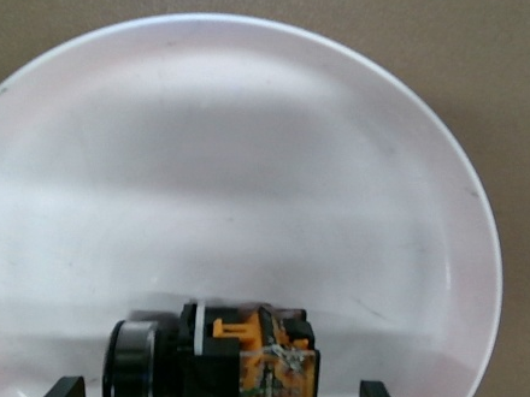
* **side offset from the jaws to the orange switch seen at (231, 368) (millimeters; positive means left):** -3
* **measured depth of the orange switch seen at (231, 368) (millimeters):** 143
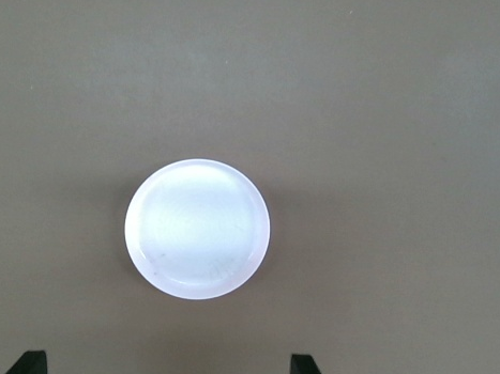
* **side offset from the jaws to the pink plate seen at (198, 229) (millimeters; use signs: + is left):** -13
* **measured depth of the pink plate (millimeters):** 546
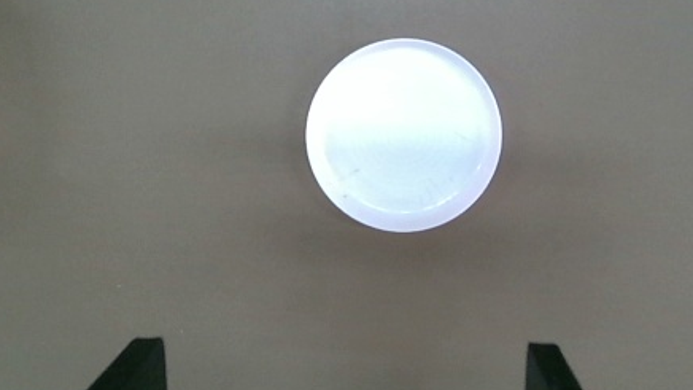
* **side offset from the jaws to the pale round plate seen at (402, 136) (millimeters; use signs: + is left):** -26
* **measured depth of the pale round plate (millimeters):** 598
